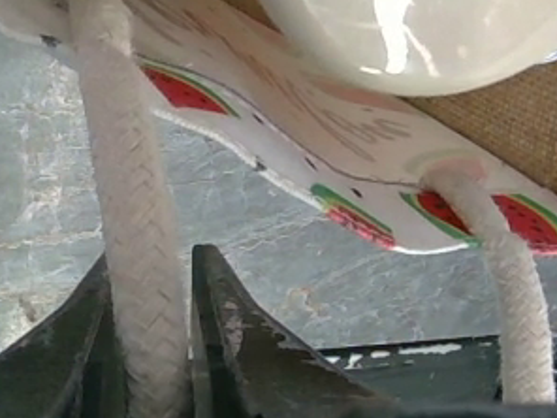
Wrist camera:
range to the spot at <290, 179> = 15.2 centimeters
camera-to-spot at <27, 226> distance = 28.8 centimeters
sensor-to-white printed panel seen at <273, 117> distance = 17.1 centimeters
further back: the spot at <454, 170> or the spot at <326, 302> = The spot at <326, 302>
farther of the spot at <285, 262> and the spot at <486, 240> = The spot at <285, 262>
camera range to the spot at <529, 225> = 19.9 centimeters
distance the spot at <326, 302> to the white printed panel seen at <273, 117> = 23.7 centimeters
